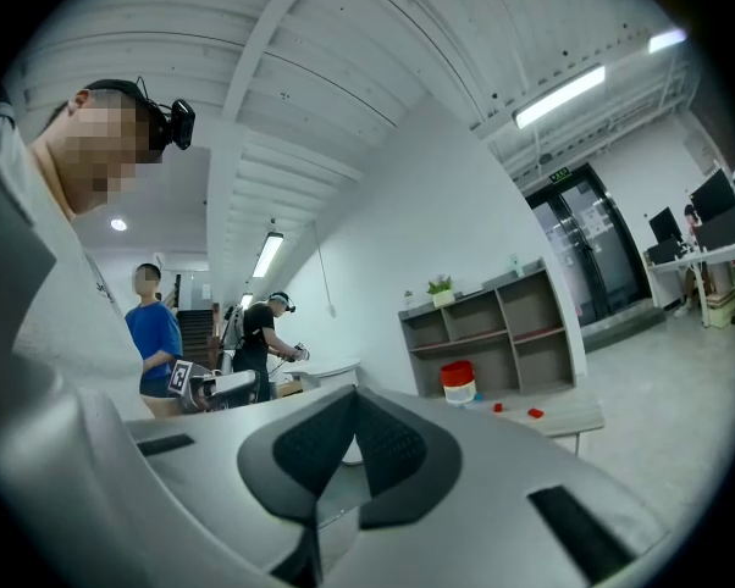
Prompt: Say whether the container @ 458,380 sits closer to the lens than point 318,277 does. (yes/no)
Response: Yes

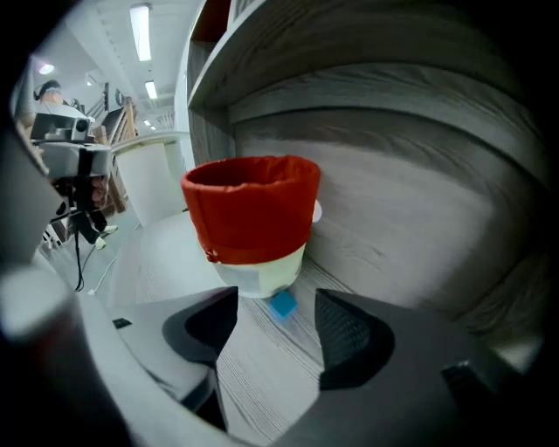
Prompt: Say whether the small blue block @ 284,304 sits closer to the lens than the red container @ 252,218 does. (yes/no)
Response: No

